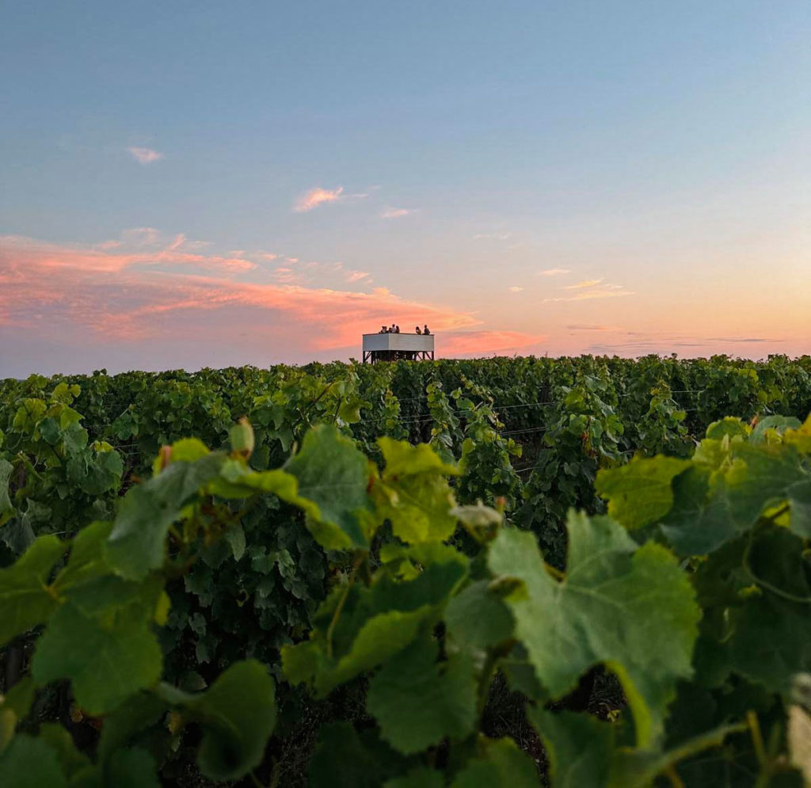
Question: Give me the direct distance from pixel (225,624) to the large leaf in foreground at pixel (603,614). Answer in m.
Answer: Best guess: 0.278 m.

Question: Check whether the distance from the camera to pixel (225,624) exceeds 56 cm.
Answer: yep

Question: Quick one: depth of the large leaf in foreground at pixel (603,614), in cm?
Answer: 59.0 cm from the camera.

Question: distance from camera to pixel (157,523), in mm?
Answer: Roughly 592 mm.

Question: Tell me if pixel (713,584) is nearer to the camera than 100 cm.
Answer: yep

